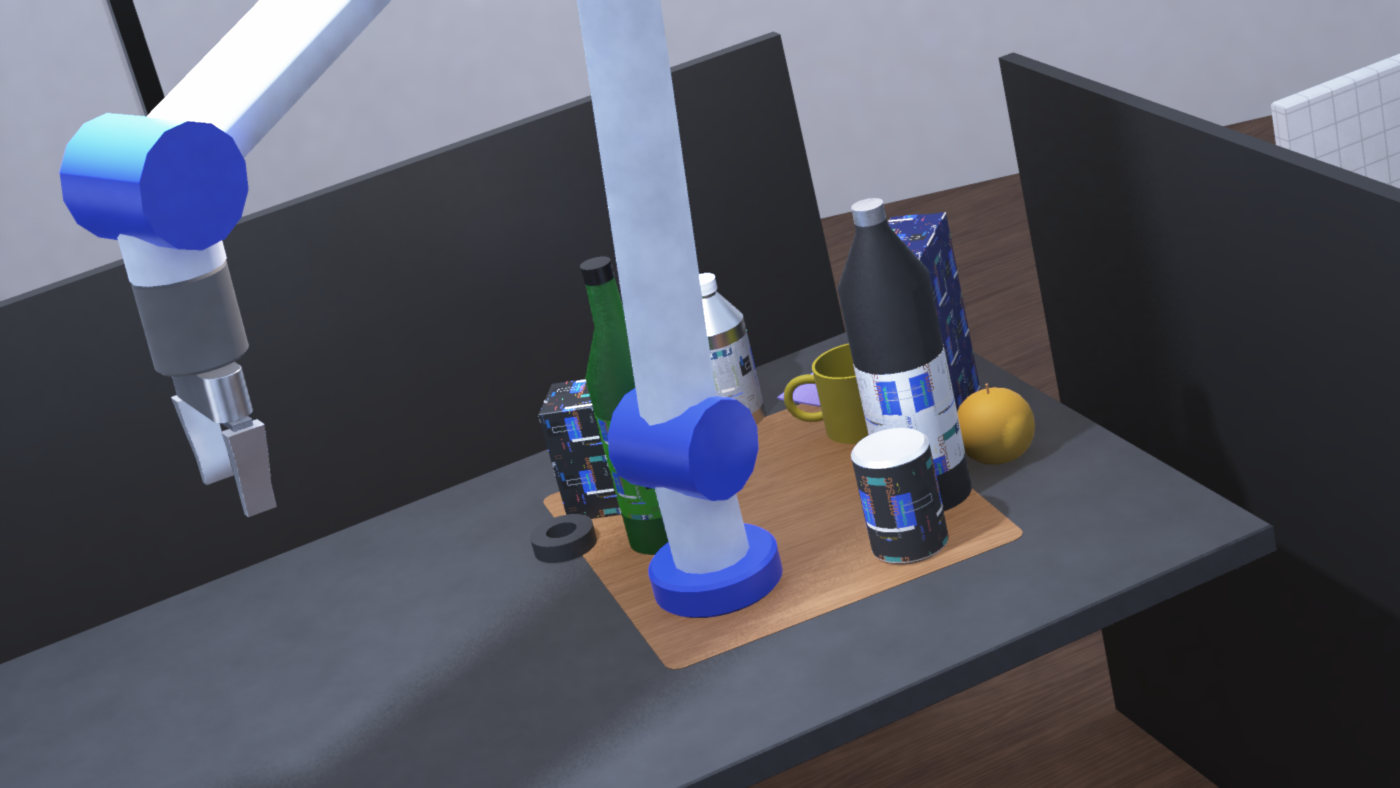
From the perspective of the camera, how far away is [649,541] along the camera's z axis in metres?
2.40

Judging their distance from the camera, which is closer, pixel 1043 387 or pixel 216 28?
pixel 1043 387

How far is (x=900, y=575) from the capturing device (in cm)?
225.9

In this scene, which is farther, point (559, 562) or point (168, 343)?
point (559, 562)

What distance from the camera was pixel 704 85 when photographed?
286.6 centimetres

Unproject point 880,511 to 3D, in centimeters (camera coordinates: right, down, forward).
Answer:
(16.8, 10.9, 225.4)

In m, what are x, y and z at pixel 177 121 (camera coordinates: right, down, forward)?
(-0.379, -0.198, 1.760)

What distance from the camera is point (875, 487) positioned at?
88.32 inches

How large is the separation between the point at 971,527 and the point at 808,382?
306mm

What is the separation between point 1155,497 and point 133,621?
105.9 cm

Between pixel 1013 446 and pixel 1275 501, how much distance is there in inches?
13.95

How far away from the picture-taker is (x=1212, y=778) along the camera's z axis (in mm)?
2949

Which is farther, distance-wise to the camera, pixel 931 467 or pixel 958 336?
pixel 958 336

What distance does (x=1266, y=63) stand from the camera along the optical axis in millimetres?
4887

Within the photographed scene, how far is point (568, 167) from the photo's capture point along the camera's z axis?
9.280ft

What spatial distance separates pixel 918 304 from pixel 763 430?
38.3cm

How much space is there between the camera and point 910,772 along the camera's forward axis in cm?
311.7
